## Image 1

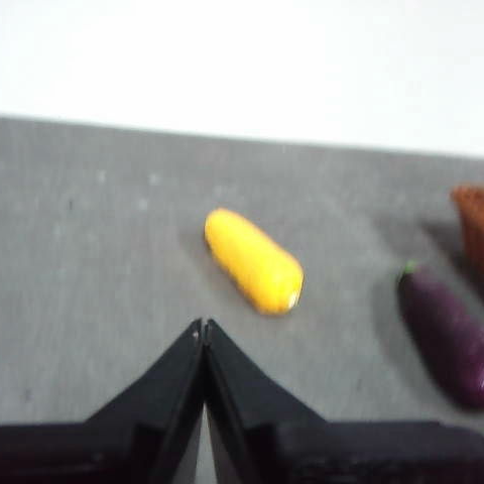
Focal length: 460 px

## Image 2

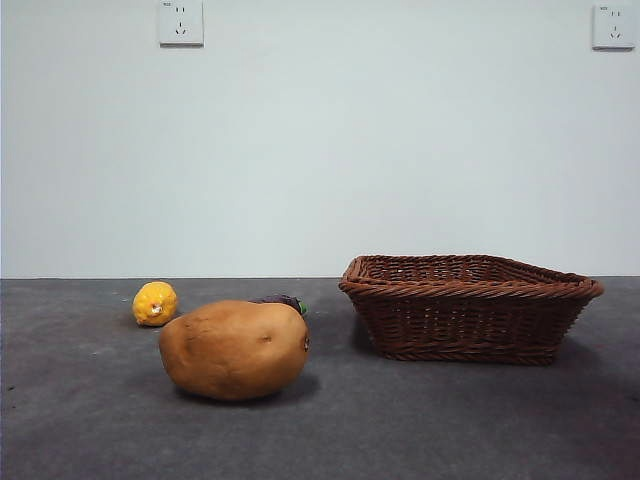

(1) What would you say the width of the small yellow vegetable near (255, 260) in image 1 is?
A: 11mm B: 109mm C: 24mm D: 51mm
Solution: D
